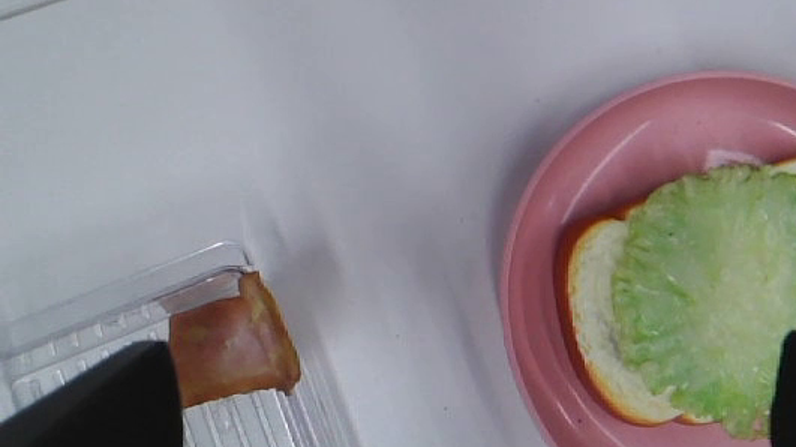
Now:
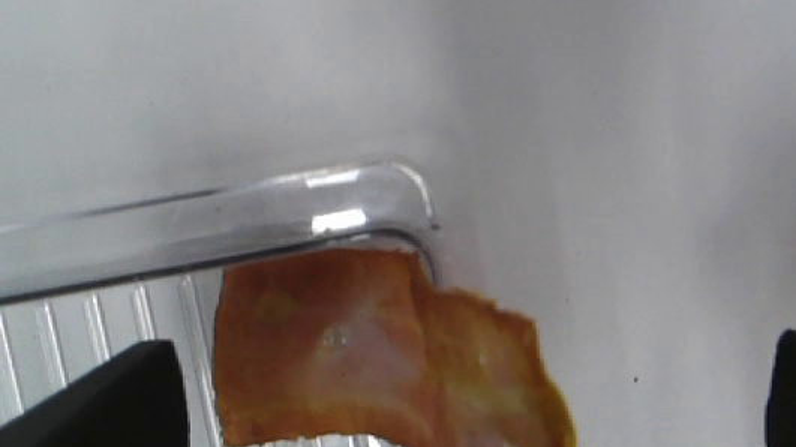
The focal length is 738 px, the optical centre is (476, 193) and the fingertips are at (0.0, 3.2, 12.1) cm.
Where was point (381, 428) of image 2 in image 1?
[261, 385]
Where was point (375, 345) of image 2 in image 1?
[252, 344]
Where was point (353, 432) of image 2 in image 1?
[247, 391]
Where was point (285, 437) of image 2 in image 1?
[212, 398]
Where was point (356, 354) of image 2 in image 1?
[243, 351]
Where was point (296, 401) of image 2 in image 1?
[215, 380]
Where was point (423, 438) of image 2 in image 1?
[281, 381]
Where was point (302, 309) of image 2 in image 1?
[210, 332]
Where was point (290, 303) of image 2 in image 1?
[204, 331]
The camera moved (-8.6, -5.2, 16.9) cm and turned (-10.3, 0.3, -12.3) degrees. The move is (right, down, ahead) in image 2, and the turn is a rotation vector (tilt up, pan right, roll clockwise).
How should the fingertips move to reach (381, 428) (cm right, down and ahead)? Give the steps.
In image 1: (261, 385)
Lens distortion: small
Corrected for the turn = (261, 385) rotated by (10.3, -0.3, 12.3) degrees = (241, 201)
Shift in y = 201 - 428 = -227 px
Pixels from centre = 201 - 193 = 8 px
Depth = (focal length * move down - pixels from centre * move ahead) / shift = (738 * (-5.2) - 8 * 16.9) / (-227) = (-3837.6 - 135.2) / (-227) = -3972.8 / (-227) = 17.5 cm
Right of the camera = (x - centre x) * depth / focal length = (381 - 476) * 17.5 / 738 = -2.3 cm
Down from the camera = (y - centre y) * depth / focal length = (428 - 193) * 17.5 / 738 = 5.6 cm
Offset = (right, down, depth) - fingertips = (-2.3, 5.6, 17.5) - (0.0, 3.2, 12.1) = (-2.3, 2.4, 5.4) cm
Between the fingers? no
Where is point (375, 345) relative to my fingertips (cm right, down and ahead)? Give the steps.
In image 1: (252, 344)
Lens distortion: small
Corrected for the turn = (252, 344) rotated by (10.3, -0.3, 12.3) degrees = (238, 160)
Shift in y = 160 - 345 = -185 px
Pixels from centre = 160 - 193 = -33 px
Depth = (focal length * move down - pixels from centre * move ahead) / shift = (738 * (-5.2) - (-33) * 16.9) / (-185) = (-3837.6 - (-557.7)) / (-185) = -3279.9 / (-185) = 17.7 cm
Right of the camera = (x - centre x) * depth / focal length = (375 - 476) * 17.7 / 738 = -2.4 cm
Down from the camera = (y - centre y) * depth / focal length = (345 - 193) * 17.7 / 738 = 3.6 cm
Offset = (right, down, depth) - fingertips = (-2.4, 3.6, 17.7) - (0.0, 3.2, 12.1) = (-2.4, 0.4, 5.6) cm
Between the fingers? no
